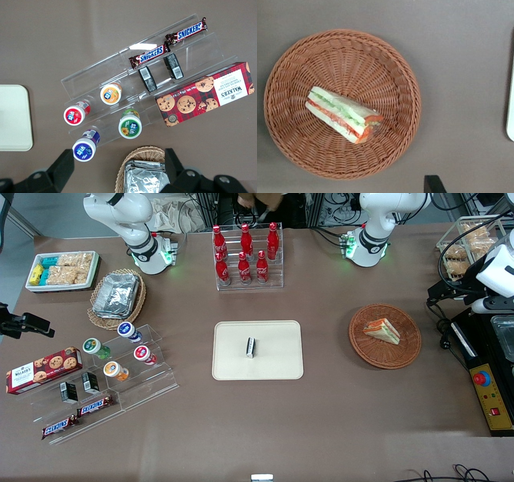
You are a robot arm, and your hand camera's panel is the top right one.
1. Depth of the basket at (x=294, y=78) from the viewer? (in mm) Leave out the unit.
576
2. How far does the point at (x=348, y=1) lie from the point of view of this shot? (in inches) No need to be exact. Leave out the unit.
22
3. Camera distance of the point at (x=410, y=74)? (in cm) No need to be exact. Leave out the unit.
56
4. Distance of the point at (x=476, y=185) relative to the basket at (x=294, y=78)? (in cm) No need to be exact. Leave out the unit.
46
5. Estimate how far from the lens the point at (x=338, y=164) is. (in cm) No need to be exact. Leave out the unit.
61
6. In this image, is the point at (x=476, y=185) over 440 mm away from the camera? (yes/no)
Yes
